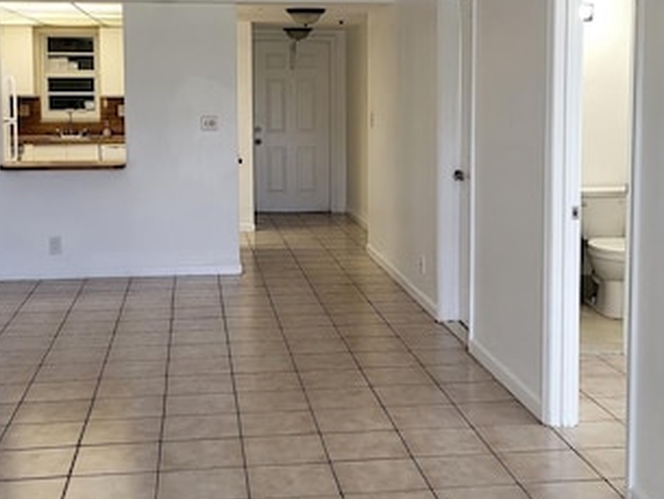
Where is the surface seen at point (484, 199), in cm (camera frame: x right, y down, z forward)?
(73, -24, 453)

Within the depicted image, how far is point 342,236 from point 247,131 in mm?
1419

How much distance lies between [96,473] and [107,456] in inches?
6.3

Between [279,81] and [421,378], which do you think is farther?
[279,81]

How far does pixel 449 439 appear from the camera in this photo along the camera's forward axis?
144 inches

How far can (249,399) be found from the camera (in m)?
4.13

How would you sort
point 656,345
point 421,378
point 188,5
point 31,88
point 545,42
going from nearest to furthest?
point 656,345
point 545,42
point 421,378
point 188,5
point 31,88

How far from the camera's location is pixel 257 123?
35.1 feet

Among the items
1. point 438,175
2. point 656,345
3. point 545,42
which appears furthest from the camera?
point 438,175

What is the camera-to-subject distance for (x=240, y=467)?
11.1ft

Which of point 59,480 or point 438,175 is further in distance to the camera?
point 438,175

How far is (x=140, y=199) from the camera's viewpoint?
692 centimetres

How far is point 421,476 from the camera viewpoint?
330 centimetres

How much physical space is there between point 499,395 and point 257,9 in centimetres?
466

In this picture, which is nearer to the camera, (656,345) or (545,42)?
(656,345)

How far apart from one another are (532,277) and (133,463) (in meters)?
1.72

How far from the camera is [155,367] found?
466cm

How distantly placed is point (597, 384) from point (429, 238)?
169cm

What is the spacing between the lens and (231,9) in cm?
669

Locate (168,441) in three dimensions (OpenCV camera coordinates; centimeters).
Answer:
(-62, 72, 365)

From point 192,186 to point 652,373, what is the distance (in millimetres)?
4622

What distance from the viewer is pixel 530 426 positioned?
379cm

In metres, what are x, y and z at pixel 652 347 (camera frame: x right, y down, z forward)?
(0.96, 0.29, 2.86)
